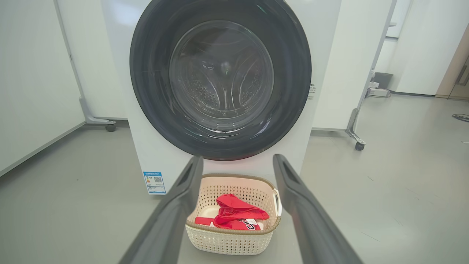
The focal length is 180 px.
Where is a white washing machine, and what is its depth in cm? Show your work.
Position in the image: (220, 59)
Endpoints: (124, 97), (317, 97)
Apparent span = 317 − 124 = 193 px
Physical span ≈ 60.5 cm
Depth = focal length × physical span / apparent span = 180 × 60.5 / 193 = 56.4 cm
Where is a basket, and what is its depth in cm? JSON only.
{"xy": [217, 240], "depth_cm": 46.5}
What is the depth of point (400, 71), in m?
2.848
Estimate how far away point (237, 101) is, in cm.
58.6
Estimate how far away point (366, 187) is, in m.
0.932
